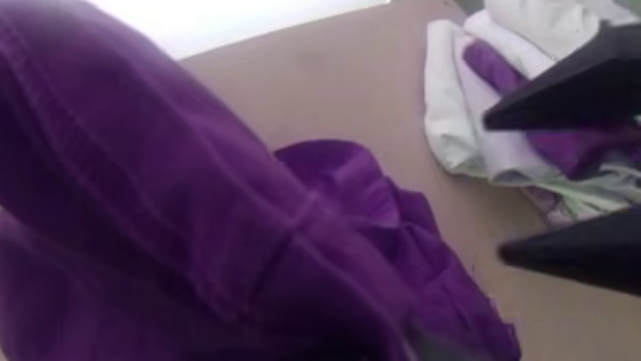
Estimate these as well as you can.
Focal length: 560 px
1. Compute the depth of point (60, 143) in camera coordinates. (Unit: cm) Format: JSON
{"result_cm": 10.0}
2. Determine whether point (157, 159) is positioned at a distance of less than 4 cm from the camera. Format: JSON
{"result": false}
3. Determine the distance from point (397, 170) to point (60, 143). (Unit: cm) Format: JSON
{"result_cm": 42.5}
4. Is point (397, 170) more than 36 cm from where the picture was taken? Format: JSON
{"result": true}
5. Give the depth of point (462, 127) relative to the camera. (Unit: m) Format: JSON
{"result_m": 0.528}
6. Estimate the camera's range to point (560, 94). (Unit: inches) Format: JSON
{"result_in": 9.9}
